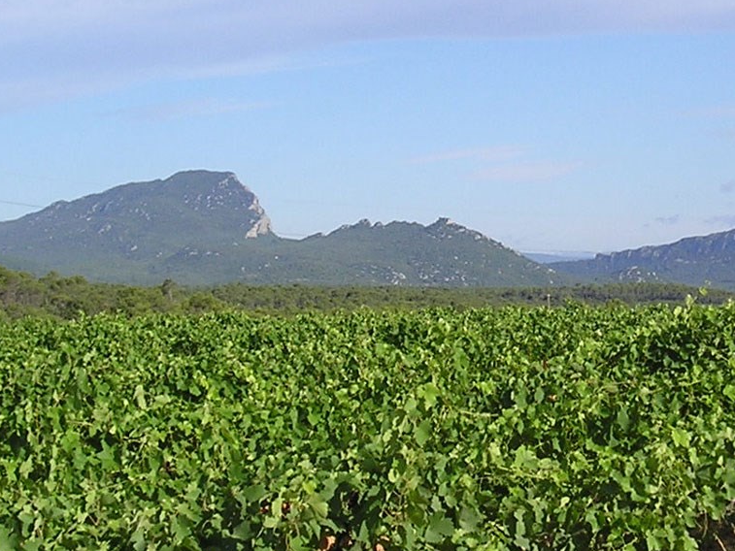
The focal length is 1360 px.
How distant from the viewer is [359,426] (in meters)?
5.76

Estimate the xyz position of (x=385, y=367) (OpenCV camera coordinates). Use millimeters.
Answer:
(140, 669, 9997)

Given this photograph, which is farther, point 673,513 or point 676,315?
point 676,315

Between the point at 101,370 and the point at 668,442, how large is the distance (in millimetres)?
6557

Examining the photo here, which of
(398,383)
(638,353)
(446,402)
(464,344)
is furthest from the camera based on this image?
(464,344)

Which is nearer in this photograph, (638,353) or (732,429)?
(732,429)

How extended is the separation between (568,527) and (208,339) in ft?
45.1

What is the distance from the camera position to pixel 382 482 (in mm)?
4384

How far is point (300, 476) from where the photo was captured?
4.26m

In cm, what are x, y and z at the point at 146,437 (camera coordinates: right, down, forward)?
(-109, 81, 706)

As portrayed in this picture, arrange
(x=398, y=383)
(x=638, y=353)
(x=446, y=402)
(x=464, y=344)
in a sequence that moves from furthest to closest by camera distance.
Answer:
(x=464, y=344) → (x=638, y=353) → (x=398, y=383) → (x=446, y=402)

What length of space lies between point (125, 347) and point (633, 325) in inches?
213

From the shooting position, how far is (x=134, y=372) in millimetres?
10481

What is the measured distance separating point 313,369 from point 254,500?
681 centimetres

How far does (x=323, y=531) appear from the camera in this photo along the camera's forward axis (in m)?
4.36

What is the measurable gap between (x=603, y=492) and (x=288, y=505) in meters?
1.14

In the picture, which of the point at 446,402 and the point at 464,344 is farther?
the point at 464,344

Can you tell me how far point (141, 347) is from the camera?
15665 millimetres

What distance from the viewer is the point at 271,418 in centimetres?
802

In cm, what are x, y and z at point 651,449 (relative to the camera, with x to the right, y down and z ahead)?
(104, 65, 493)

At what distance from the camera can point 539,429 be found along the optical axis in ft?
19.4

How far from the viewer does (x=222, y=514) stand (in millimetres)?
4266

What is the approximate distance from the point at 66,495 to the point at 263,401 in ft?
10.9
